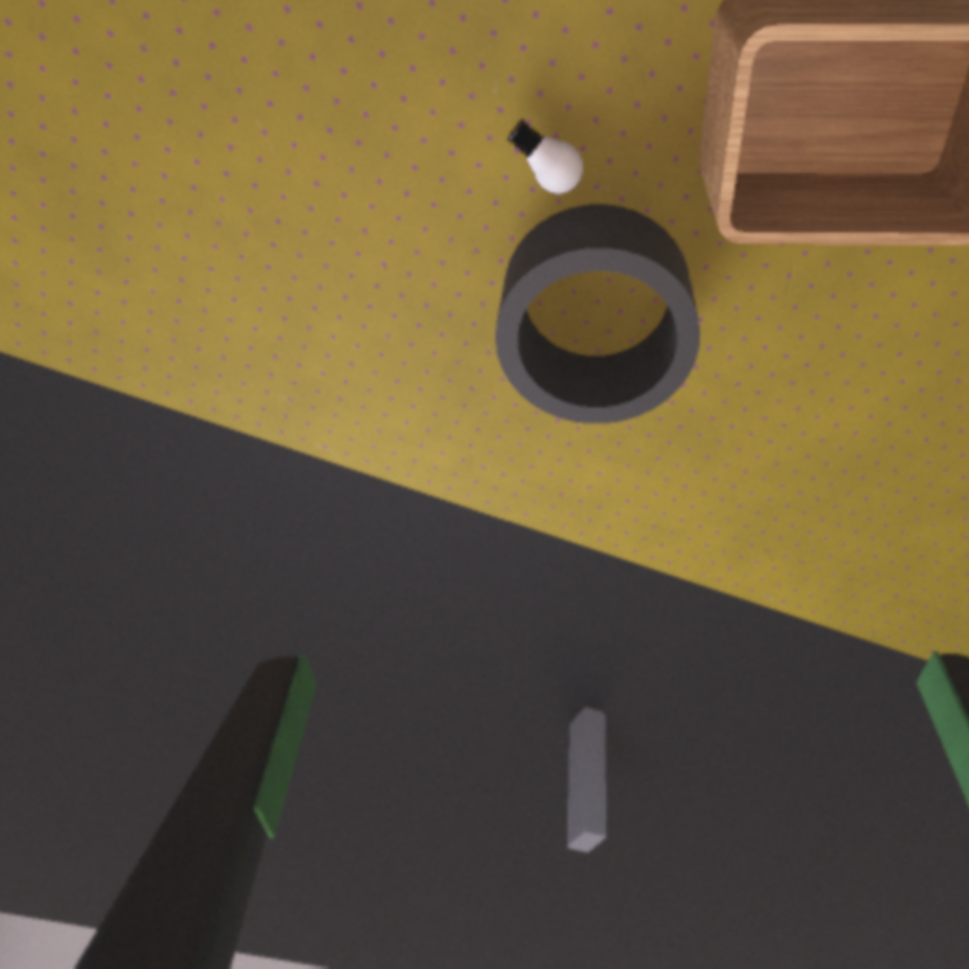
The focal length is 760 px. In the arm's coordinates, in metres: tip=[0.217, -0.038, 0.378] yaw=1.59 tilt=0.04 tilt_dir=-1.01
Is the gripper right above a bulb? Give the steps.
Bulb: pixel (547, 159)
Spot straight below the gripper: (600, 128)
Error right in the image ≈ -0.023 m
Error up in the image ≈ -0.007 m
Image right, in the arm's axes = (cos(yaw), sin(yaw)) = (cos(1.59), sin(1.59)) = (-0.019, 1.000)
Image up, in the arm's axes = (-sin(yaw), cos(yaw)) = (-1.000, -0.019)
Move = error right × image right + error up × image up = -0.023 × (-0.019, 1.000) + (-0.007) × (-1.000, -0.019) = (0.007, -0.023) m
New position = tip + move = (0.217, -0.038) + (0.007, -0.023) = (0.224, -0.061) m
Distance to move = √(0.007² + (-0.023)²) = 0.024 m
Lined up (within 0.02 m)? 0.024 ≥ 0.02, so no
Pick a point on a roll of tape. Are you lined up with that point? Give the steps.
Roll of tape: pixel (600, 374)
Spot straight below the gripper: (600, 128)
Error right in the image ≈ 0.004 m
Error up in the image ≈ -0.121 m
Image right, in the arm's axes = (cos(yaw), sin(yaw)) = (cos(1.59), sin(1.59)) = (-0.019, 1.000)
Image up, in the arm's axes = (-sin(yaw), cos(yaw)) = (-1.000, -0.019)
Move = error right × image right + error up × image up = 0.004 × (-0.019, 1.000) + (-0.121) × (-1.000, -0.019) = (0.121, 0.006) m
New position = tip + move = (0.217, -0.038) + (0.121, 0.006) = (0.338, -0.032) m
Distance to move = √(0.121² + 0.006²) = 0.121 m
Lined up (within 0.02 m)? 0.121 ≥ 0.02, so no
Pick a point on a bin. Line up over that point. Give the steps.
Bin: pixel (876, 112)
Spot straight below the gripper: (600, 128)
Error right in the image ≈ 0.119 m
Error up in the image ≈ 0.009 m
Image right, in the arm's axes = (cos(yaw), sin(yaw)) = (cos(1.59), sin(1.59)) = (-0.019, 1.000)
Image up, in the arm's axes = (-sin(yaw), cos(yaw)) = (-1.000, -0.019)
Move = error right × image right + error up × image up = 0.119 × (-0.019, 1.000) + 0.009 × (-1.000, -0.019) = (-0.011, 0.119) m
New position = tip + move = (0.217, -0.038) + (-0.011, 0.119) = (0.206, 0.081) m
Distance to move = √((-0.011)² + 0.119²) = 0.120 m
Lined up before moving (within 0.02 m)? 0.120 ≥ 0.02, so no
